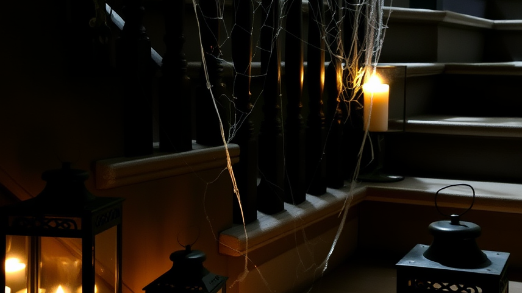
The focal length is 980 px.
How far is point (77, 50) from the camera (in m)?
1.293
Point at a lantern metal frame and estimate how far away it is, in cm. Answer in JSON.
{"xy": [469, 290], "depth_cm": 123.4}
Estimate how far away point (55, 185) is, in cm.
119.6
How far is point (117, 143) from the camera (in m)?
1.350
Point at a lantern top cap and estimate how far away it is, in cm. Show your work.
Location: (186, 276)
Endpoints: (144, 286), (225, 276)
Size in the image = sqrt((225 - 144)**2 + (286 - 276)**2) = 82 px
Actual size ~ 10.8 cm
Depth = focal length * actual size / size in the image = 980 * 10.8 / 82 = 129.1 cm
